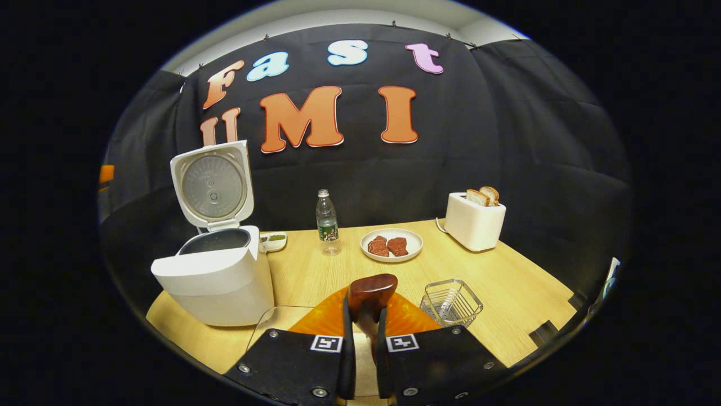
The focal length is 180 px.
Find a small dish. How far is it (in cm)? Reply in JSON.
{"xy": [391, 233], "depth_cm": 60.8}
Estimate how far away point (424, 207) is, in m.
0.760
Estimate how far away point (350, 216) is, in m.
0.759
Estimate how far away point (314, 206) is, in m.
0.738
